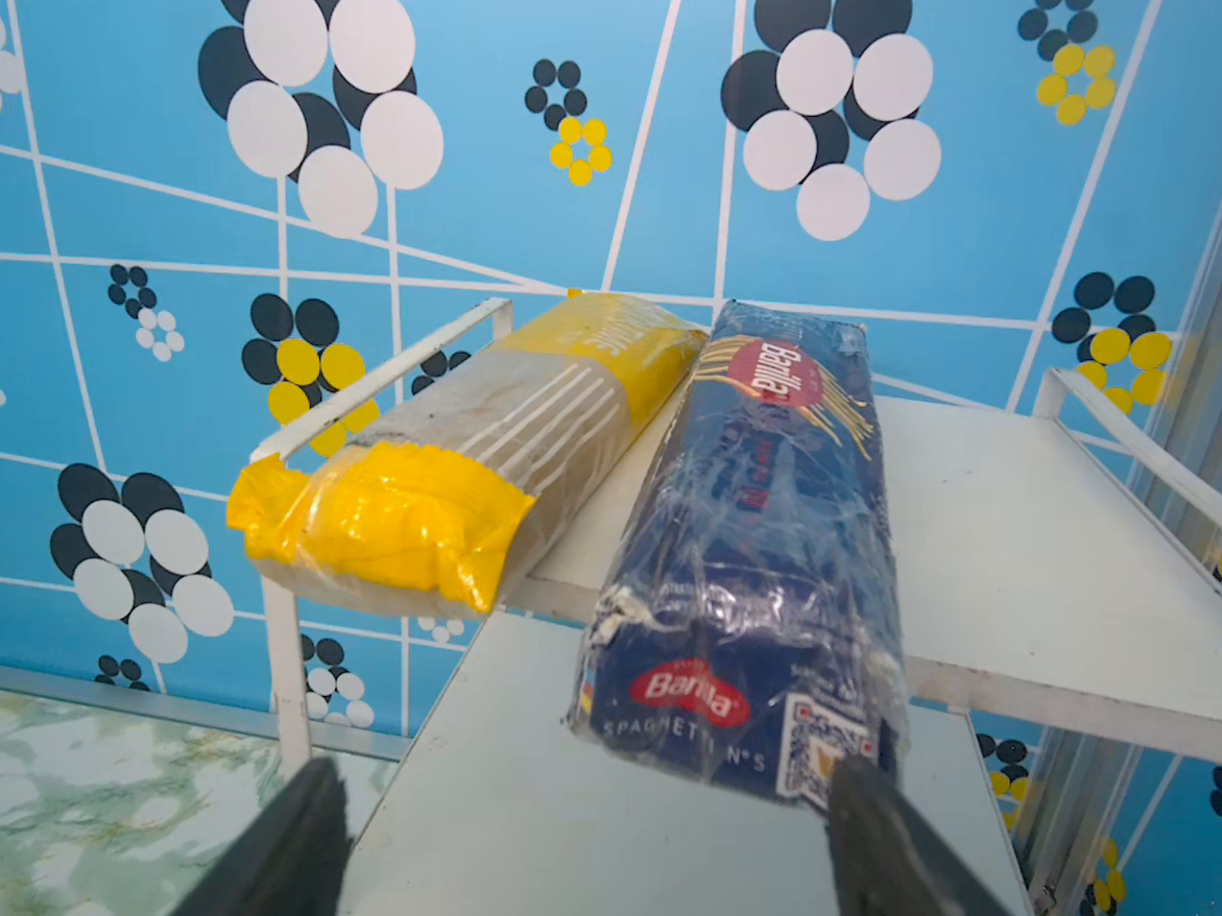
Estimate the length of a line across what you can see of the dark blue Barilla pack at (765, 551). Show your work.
True size ~ 5.7 cm
Endpoints: (628, 524), (894, 577)
Size in pixels = sqrt((894 - 628)**2 + (577 - 524)**2) = 271 px
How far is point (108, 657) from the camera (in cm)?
62.3
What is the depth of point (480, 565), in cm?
15.9
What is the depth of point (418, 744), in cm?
36.0
